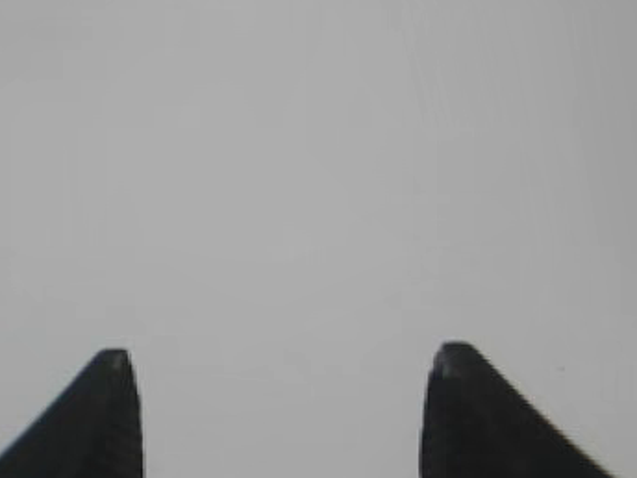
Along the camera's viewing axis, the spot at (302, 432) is 34.9 centimetres out.
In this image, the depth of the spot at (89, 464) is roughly 9.2 centimetres.
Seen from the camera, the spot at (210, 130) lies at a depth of 42.9 centimetres.
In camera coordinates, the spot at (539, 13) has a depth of 47.4 centimetres.
